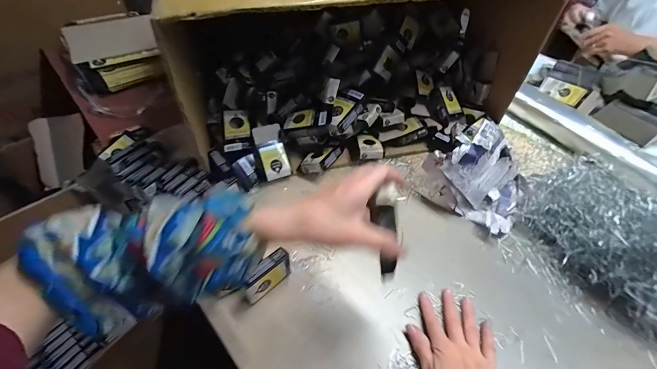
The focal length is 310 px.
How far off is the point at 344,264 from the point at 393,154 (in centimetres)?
28.0

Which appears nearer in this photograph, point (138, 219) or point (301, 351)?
point (138, 219)

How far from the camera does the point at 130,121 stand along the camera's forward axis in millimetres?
785

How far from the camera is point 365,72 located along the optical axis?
0.66m

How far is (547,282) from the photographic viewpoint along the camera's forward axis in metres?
0.46

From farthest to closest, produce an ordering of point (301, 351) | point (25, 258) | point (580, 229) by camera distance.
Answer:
1. point (580, 229)
2. point (301, 351)
3. point (25, 258)

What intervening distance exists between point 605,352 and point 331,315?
366mm

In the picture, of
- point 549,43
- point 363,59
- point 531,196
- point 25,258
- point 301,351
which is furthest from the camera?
point 549,43

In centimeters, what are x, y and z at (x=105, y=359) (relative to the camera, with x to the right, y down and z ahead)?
(-35.8, 28.1, 49.2)

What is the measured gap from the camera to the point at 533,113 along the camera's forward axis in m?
0.72

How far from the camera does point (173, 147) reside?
0.65 metres

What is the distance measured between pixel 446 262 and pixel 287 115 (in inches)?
15.53

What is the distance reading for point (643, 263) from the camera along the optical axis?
396 mm

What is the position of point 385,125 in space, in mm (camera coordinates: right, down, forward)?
(116, -120, 627)

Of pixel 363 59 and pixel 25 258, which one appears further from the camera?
pixel 363 59

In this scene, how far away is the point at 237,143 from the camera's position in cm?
56.1

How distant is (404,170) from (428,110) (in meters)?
0.15

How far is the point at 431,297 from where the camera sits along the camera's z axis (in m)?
0.44

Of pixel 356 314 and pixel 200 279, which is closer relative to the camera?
pixel 200 279

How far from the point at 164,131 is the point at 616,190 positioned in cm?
82.0

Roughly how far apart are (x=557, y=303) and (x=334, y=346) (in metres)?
0.33

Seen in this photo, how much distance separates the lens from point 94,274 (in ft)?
0.81

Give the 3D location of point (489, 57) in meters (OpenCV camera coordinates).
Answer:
(0.341, -0.269, 0.648)
